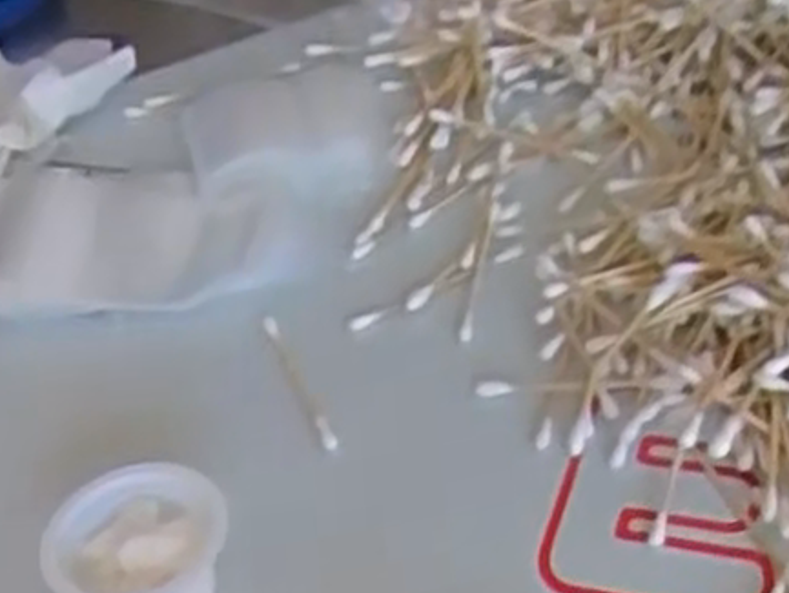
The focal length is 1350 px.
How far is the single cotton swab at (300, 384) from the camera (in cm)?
47.3
